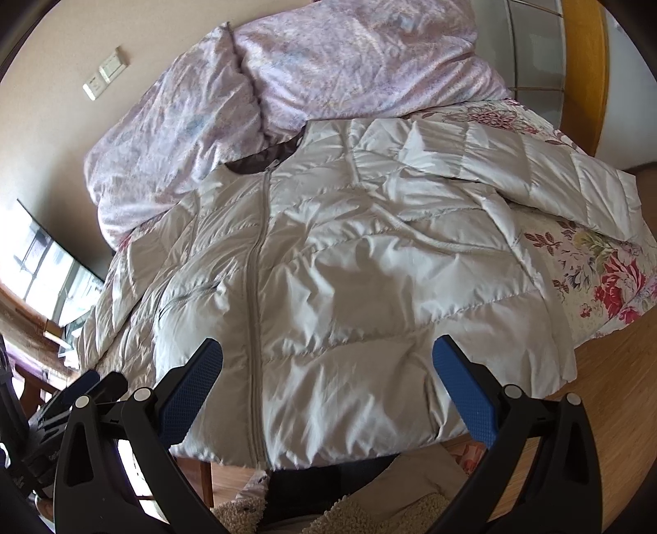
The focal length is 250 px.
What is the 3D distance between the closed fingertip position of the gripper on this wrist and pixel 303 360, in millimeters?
85

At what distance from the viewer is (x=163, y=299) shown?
0.292m

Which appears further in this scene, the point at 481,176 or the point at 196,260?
the point at 196,260

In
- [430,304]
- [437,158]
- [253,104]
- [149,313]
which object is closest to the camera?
[430,304]

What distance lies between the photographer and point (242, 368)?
0.210m

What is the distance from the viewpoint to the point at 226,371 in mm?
205

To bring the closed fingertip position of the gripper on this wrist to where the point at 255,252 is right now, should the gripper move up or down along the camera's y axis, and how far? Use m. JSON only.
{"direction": "up", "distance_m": 0.054}

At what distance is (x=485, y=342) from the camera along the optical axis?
156 mm

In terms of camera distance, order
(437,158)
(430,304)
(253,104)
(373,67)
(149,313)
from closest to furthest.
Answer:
(430,304)
(437,158)
(149,313)
(373,67)
(253,104)

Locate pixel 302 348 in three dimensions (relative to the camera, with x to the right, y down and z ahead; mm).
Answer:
(-22, 70, 209)

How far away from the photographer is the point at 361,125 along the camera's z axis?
406mm

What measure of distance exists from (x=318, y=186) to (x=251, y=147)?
249 mm

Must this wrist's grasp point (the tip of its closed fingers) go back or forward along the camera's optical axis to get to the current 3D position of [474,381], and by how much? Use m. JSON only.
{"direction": "back", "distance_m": 0.060}

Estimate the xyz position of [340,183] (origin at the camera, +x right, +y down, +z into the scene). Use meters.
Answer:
(0.017, -0.111, 0.324)

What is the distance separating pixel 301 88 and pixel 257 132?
5.34 inches

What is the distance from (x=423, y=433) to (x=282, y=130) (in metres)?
0.556

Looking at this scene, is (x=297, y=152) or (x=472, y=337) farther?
(x=297, y=152)

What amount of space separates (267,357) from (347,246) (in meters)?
0.130

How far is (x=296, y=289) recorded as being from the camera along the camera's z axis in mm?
240

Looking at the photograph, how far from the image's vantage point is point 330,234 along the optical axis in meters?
0.262

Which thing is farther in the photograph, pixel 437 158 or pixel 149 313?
pixel 149 313

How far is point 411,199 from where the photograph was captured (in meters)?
0.260

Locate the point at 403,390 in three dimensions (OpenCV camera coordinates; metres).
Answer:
(0.054, 0.087, 0.159)

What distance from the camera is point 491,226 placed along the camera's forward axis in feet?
0.670

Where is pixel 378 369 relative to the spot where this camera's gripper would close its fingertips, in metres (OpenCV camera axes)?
(0.037, 0.040, 0.047)

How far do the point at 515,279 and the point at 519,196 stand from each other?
0.121m

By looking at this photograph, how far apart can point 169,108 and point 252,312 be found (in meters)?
0.536
